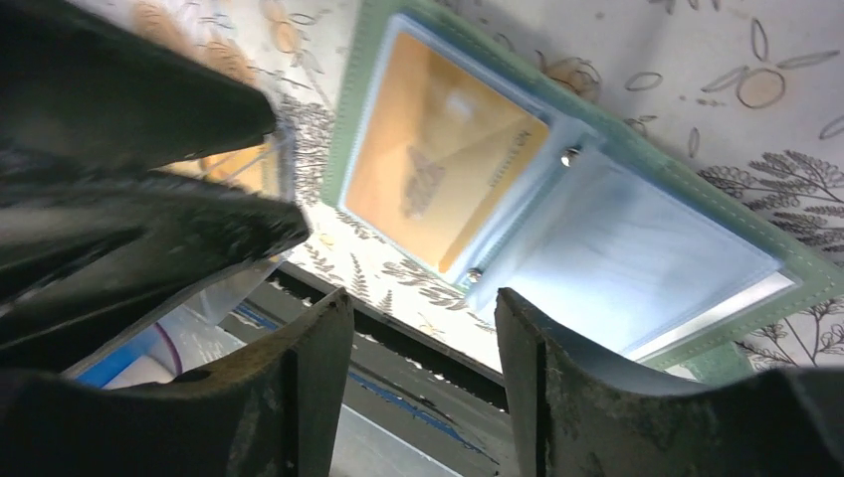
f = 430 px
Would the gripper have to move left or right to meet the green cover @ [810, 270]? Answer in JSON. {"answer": "right"}
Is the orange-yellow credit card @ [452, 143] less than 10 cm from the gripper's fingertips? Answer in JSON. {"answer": true}
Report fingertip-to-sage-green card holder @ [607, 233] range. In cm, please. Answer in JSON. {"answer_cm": 6.6}
